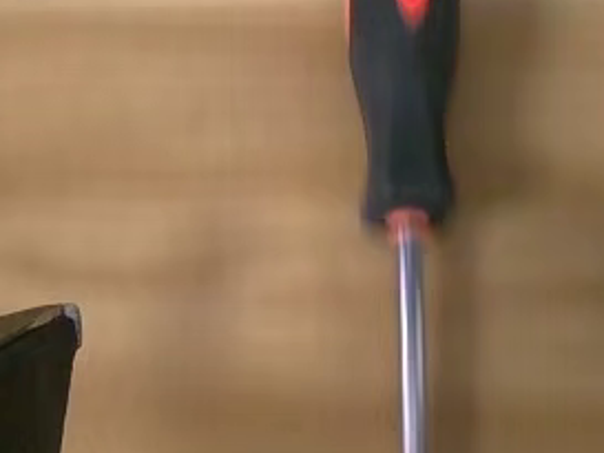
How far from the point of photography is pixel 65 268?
0.175 m

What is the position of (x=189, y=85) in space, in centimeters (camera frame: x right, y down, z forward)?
(-2.4, -3.0, 19.0)

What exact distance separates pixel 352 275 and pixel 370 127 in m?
0.029

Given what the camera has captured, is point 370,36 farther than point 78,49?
No

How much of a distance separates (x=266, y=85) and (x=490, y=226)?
56 mm

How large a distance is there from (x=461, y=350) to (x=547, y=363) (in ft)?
0.052

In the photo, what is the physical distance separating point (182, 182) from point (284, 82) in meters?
0.031

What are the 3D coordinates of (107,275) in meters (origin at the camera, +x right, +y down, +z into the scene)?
(-0.039, 0.010, 0.174)

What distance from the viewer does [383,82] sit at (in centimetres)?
16.3

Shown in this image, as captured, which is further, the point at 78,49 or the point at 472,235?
the point at 78,49

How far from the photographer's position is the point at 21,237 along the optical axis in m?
0.179

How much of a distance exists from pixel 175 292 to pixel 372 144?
0.048 m

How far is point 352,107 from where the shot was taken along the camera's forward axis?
18.5 cm

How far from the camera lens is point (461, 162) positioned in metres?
0.178

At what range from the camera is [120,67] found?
193 mm

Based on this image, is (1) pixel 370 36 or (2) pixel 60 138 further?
(2) pixel 60 138

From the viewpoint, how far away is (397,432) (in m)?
0.156

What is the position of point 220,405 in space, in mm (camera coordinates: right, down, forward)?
(-15, 33, 160)

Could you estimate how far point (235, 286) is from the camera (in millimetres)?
171

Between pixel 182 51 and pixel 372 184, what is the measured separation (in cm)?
5.9

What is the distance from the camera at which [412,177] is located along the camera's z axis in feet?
0.515
